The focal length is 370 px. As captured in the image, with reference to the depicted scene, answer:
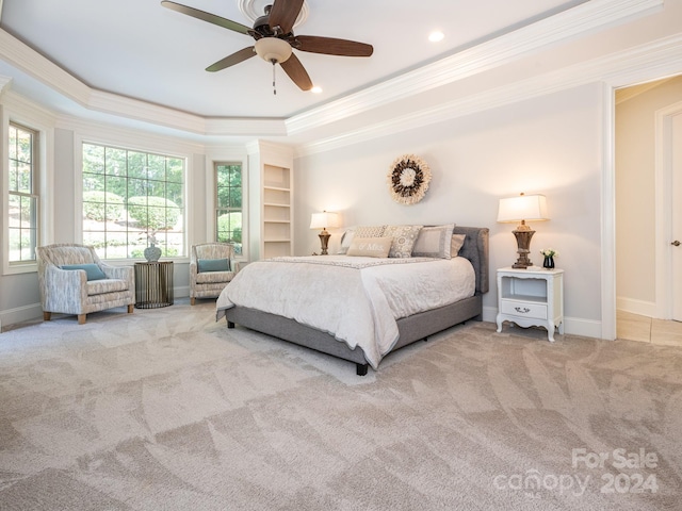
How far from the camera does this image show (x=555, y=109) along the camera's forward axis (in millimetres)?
3611

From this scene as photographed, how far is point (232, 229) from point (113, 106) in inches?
96.8

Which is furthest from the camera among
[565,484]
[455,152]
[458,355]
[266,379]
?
[455,152]

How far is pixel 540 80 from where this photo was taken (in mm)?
3646

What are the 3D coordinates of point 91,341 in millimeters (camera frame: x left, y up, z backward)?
(2277, -782, -3330)

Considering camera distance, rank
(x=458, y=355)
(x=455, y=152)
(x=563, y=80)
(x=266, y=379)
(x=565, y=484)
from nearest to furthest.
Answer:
(x=565, y=484) → (x=266, y=379) → (x=458, y=355) → (x=563, y=80) → (x=455, y=152)

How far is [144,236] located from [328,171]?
309 cm

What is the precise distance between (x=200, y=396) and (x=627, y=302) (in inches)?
198

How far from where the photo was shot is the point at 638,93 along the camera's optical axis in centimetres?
433

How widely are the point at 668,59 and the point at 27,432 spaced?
16.6ft

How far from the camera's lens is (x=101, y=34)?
3260 mm

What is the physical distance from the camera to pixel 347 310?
2.51 metres

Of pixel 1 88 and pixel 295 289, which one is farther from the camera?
pixel 1 88

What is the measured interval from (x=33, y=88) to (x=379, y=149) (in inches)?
159

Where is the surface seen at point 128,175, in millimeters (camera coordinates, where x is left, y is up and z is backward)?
(3247, 1229, -5582)

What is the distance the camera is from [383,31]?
3189 millimetres

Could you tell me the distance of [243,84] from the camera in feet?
14.1

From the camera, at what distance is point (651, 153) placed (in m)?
4.24

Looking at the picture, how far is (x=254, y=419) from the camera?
6.08ft

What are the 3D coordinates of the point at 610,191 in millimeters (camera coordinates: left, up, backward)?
(-2434, 583, -3307)

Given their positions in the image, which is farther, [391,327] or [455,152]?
[455,152]

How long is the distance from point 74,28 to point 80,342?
2.76m

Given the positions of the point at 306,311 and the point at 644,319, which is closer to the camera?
the point at 306,311
